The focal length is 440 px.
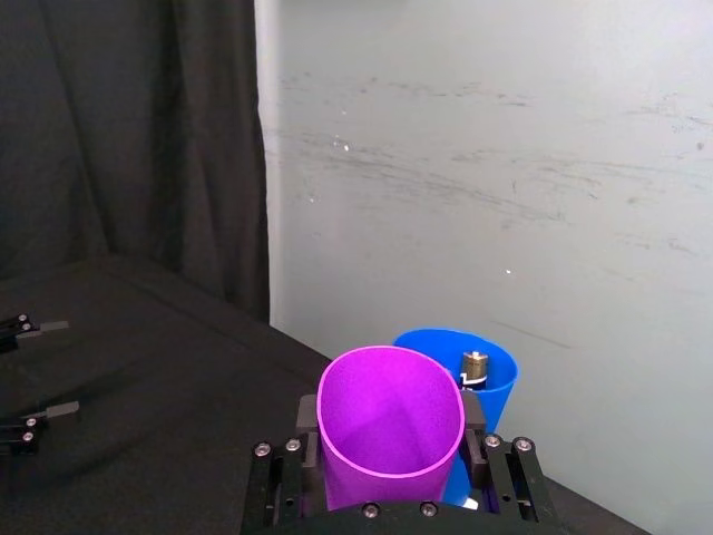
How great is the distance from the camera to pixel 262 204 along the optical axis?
2.916 ft

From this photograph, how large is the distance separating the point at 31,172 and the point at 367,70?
53.8 centimetres

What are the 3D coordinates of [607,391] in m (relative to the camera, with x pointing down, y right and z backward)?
(0.177, 0.360, -0.622)

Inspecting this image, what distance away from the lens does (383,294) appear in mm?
835

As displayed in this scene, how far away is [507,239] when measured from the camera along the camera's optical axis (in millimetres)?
644

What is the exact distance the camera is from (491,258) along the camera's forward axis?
670 mm

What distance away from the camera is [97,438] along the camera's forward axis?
1.300 feet

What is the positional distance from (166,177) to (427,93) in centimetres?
48.5

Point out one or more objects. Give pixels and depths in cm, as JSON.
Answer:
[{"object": "blue cup", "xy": [490, 373], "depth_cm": 23.3}]

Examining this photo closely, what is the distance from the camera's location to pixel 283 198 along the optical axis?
3.050 ft

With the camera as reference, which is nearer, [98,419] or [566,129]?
[98,419]

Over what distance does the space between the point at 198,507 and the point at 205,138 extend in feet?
2.151

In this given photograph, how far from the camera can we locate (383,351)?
0.533 feet

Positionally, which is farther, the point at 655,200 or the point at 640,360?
the point at 640,360

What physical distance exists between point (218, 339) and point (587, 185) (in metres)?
0.505

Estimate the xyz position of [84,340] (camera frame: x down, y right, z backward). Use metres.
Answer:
(0.089, -0.334, -0.535)

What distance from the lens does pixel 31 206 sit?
671mm

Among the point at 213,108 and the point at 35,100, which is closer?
the point at 35,100
